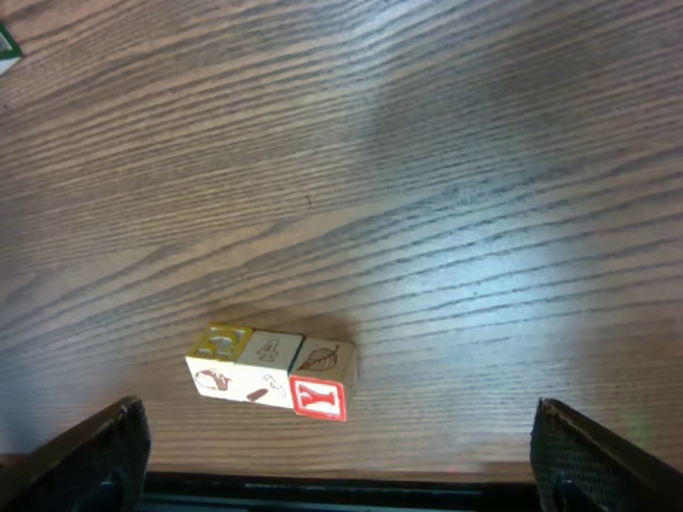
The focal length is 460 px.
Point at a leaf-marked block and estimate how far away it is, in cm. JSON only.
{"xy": [323, 370], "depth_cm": 24.2}
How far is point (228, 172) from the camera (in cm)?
22.0
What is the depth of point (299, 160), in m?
0.207
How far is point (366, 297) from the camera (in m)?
0.239
